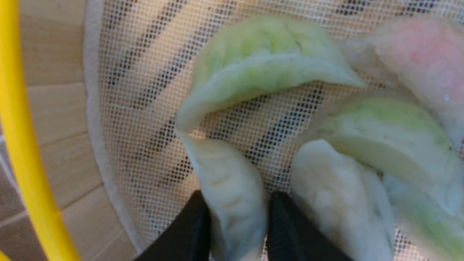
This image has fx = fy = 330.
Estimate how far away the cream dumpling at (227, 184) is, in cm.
10.6
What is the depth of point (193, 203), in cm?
10.4
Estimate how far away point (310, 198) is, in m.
0.096
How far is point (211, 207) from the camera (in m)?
0.095
